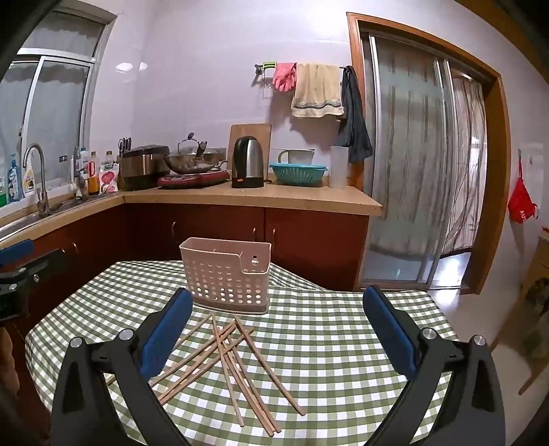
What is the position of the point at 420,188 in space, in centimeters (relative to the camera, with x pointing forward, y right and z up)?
(134.7, 112.8, 33.4)

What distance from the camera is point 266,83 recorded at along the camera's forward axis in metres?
1.077

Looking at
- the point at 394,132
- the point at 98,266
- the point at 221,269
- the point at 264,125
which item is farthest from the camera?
the point at 394,132

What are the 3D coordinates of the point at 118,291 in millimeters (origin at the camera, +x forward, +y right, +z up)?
(439, -431, -165)

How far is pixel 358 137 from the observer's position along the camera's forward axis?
1.008 meters

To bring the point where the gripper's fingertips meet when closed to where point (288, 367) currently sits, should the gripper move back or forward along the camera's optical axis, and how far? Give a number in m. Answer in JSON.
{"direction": "forward", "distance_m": 0.171}

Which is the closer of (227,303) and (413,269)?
(227,303)

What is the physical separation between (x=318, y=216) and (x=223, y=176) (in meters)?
0.597

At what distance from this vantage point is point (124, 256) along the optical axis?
0.864m

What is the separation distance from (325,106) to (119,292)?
1.221 meters

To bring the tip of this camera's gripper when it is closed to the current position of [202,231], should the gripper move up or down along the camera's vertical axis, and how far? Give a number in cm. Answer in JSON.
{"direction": "up", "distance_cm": 3.6}

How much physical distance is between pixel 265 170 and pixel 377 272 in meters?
1.235

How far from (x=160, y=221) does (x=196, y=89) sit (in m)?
0.989

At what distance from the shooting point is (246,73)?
3.508ft

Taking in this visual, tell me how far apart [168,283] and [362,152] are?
43.55 inches

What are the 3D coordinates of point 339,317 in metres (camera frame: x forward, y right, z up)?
(0.420, 0.139, -0.189)

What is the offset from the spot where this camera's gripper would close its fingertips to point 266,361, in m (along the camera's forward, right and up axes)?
(0.184, -0.018, -0.186)

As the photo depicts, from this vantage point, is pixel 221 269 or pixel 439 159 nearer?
pixel 221 269

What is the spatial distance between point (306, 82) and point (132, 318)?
1295 millimetres

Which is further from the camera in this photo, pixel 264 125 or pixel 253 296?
pixel 264 125

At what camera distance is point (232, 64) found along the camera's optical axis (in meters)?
1.055

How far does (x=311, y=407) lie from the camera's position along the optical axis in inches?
8.74

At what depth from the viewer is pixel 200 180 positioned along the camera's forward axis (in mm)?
894

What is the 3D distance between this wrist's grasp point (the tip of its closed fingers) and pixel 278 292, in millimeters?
393

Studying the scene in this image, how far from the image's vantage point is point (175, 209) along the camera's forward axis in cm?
80.7

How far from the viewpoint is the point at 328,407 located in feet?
0.724

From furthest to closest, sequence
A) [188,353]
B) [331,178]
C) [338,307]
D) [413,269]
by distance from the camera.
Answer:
1. [413,269]
2. [331,178]
3. [338,307]
4. [188,353]
